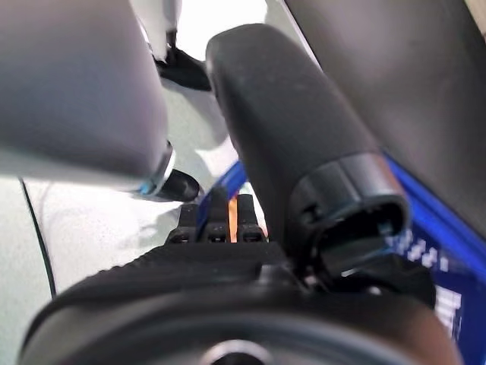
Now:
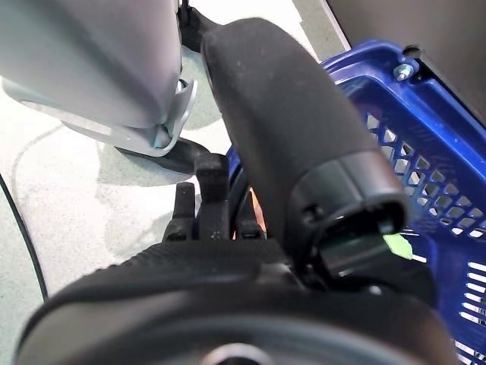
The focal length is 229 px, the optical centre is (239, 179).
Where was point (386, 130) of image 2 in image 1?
hidden
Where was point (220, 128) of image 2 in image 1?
[205, 155]
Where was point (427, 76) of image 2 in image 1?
hidden
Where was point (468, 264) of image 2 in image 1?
hidden
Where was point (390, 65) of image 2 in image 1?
hidden
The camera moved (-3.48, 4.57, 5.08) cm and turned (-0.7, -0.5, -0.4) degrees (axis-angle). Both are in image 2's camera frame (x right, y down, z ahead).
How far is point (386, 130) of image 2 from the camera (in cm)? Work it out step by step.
In image 1: hidden, so can't triangulate
Depth by eye ≈ 24.7 cm
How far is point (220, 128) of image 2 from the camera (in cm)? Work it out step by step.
In image 1: (205, 155)
Lens distortion: small
Corrected for the turn = (205, 155) rotated by (0.7, 0.5, 0.4) degrees = (207, 152)
Shift in y = 152 - 128 = 24 px
Pixels from centre = 152 - 179 = -27 px
Depth = (focal length × move down - pixels from centre × move ahead) / shift = (229 × 4.57 - (-27) × 5.08) / 24 = (1046.53 - (-137.16)) / 24 = 1183.69 / 24 = 49.3 cm
